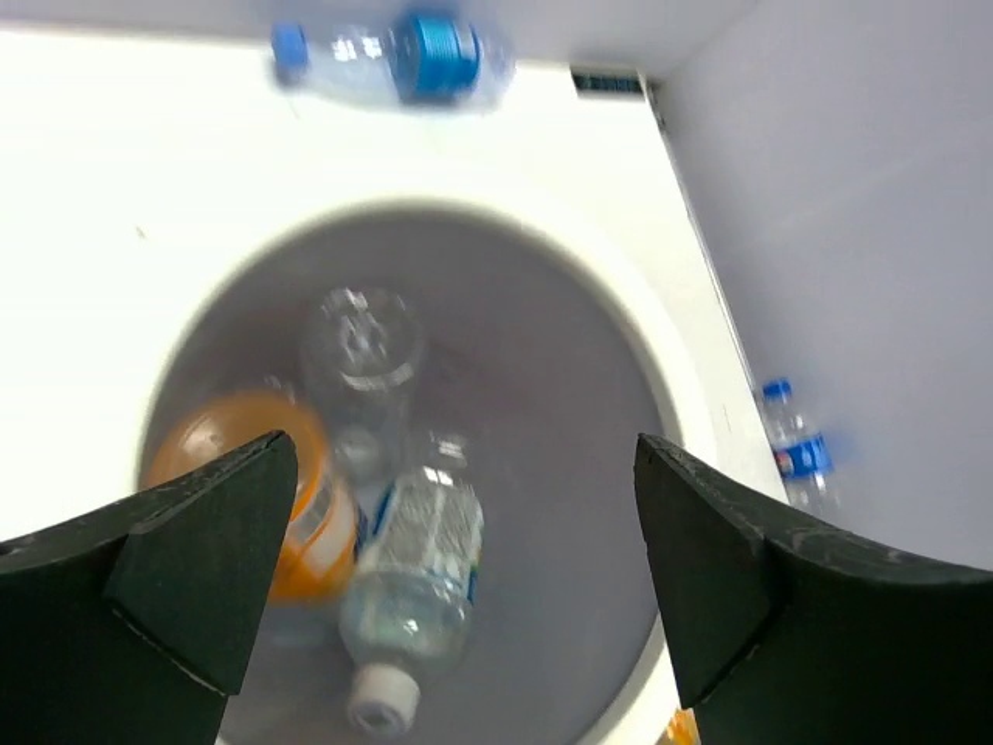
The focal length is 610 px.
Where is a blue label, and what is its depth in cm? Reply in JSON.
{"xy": [804, 458], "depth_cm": 68.7}
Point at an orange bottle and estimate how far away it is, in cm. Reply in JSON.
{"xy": [315, 562], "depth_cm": 24.3}
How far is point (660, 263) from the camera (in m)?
0.695
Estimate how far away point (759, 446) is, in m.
0.701
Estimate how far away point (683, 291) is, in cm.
70.3
